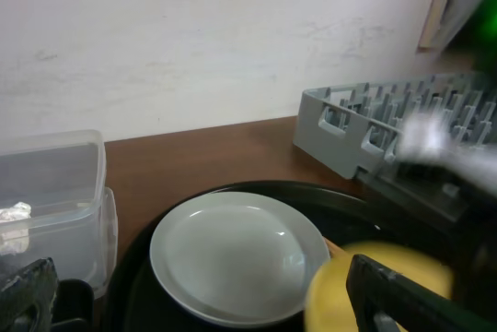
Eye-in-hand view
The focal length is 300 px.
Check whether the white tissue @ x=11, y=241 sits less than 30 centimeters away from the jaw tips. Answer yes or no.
yes
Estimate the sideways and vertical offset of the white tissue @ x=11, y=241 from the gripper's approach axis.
left 14.8 centimeters and down 7.9 centimeters
